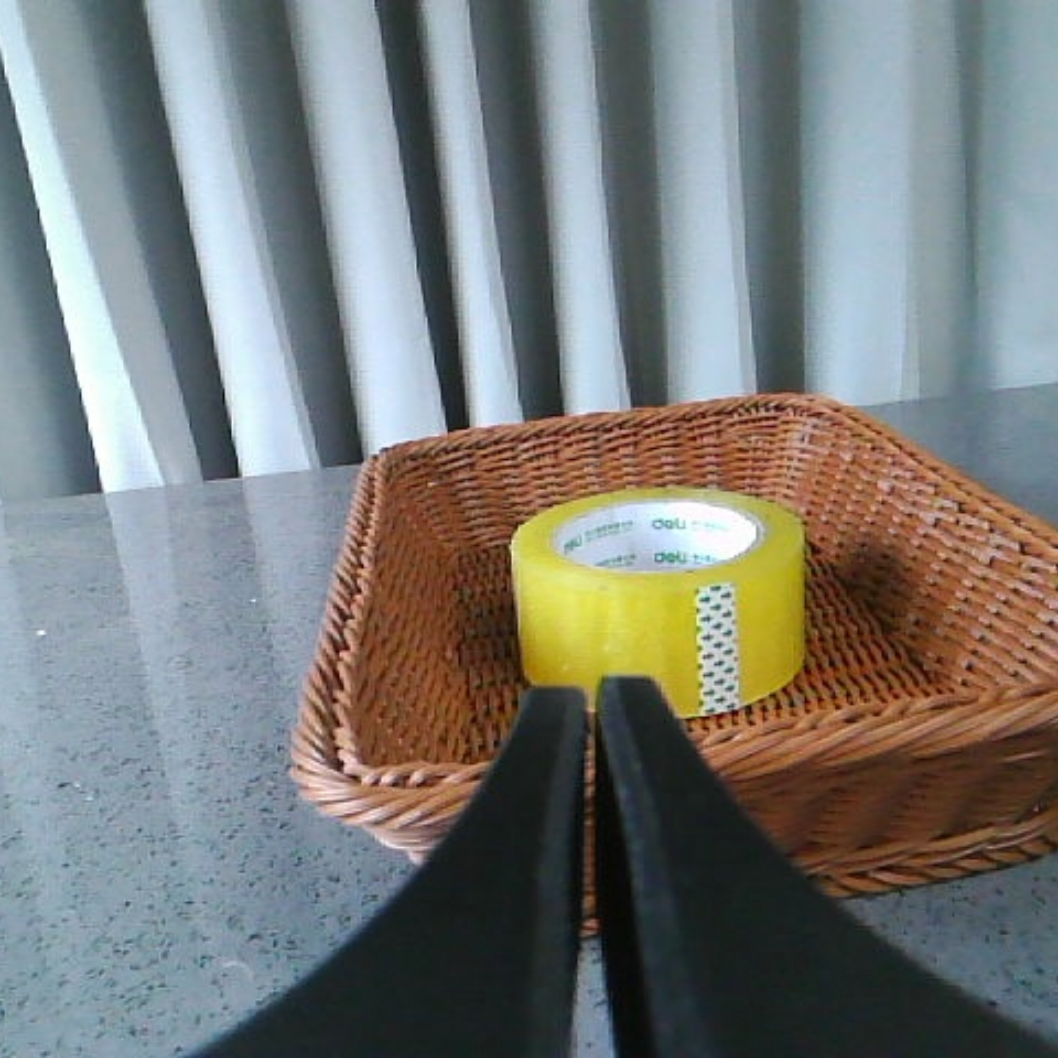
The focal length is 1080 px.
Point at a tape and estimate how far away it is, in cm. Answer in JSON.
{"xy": [675, 585], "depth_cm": 35.9}
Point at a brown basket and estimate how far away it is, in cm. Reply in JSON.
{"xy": [988, 662], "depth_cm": 36.4}
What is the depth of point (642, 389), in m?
0.808
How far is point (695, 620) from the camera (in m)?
0.361
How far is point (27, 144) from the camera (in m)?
0.680
